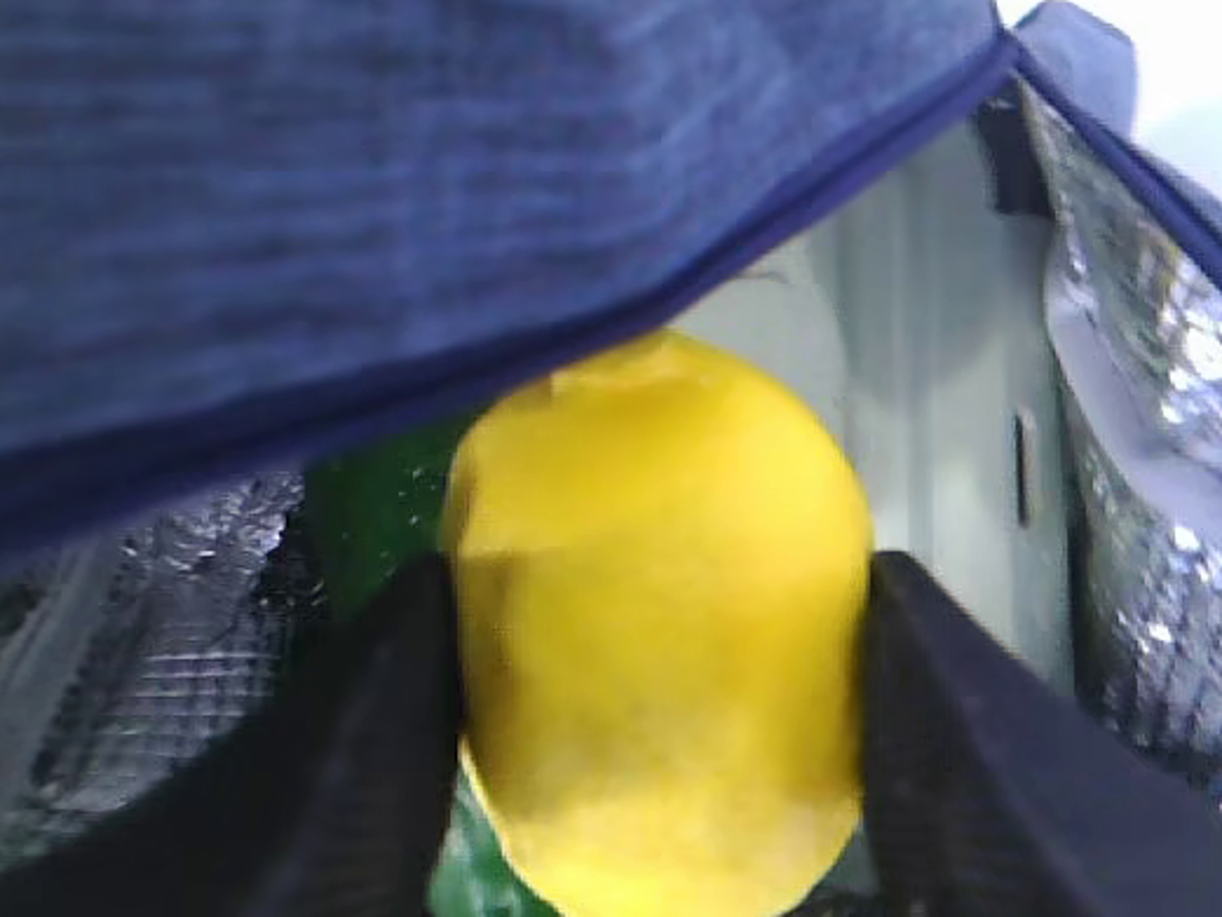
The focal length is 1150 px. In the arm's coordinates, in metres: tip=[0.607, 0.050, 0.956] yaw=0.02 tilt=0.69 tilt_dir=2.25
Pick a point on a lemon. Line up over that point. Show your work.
Lemon: pixel (657, 634)
Going straight down, the gripper lands at: (656, 632)
Error right in the picture ~ 0.009 m
Error up in the picture ~ 0.002 m
Picture right, in the arm's axes = (cos(yaw), sin(yaw)) = (cos(0.02), sin(0.02)) = (1.000, 0.020)
Picture up, in the arm's axes = (-sin(yaw), cos(yaw)) = (-0.020, 1.000)
Move = error right * picture right + error up * picture up = 0.009 * (1.000, 0.020) + 0.002 * (-0.020, 1.000) = (0.009, 0.002) m
New position = tip + move = (0.607, 0.050) + (0.009, 0.002) = (0.616, 0.052) m
Length of the move = sqrt(0.009**2 + 0.002**2) = 0.009 m
Lined up to begin with (within 0.02 m)? 0.009 < 0.02, so yes
